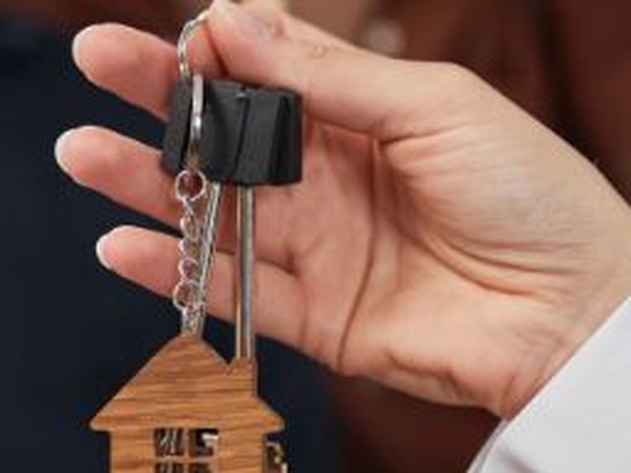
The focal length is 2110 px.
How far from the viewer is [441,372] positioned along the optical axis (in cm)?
55

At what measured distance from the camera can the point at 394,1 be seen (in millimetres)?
766

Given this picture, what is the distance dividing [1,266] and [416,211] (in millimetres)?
296

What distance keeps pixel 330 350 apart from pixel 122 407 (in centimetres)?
9

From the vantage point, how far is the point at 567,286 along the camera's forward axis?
21.3 inches

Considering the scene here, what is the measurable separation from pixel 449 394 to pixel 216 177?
11 cm

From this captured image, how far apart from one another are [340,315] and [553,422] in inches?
2.4

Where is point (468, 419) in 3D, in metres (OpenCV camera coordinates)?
(0.04, 0.05, 0.62)

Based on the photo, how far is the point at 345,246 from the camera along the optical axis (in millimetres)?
551

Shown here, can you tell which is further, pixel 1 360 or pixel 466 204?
pixel 1 360

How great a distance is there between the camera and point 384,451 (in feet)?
2.61

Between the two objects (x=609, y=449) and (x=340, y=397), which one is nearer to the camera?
(x=609, y=449)

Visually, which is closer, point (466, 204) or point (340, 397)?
point (466, 204)

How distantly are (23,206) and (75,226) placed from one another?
0.20 ft

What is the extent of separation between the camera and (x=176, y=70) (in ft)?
1.62

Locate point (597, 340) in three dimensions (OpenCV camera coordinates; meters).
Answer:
(0.07, 0.03, 0.53)

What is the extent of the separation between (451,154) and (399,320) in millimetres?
54

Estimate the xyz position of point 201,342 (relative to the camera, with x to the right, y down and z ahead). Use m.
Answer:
(-0.03, 0.03, 0.50)

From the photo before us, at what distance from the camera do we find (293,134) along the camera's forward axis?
0.49 metres

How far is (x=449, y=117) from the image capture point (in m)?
0.52

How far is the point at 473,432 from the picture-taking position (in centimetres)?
62
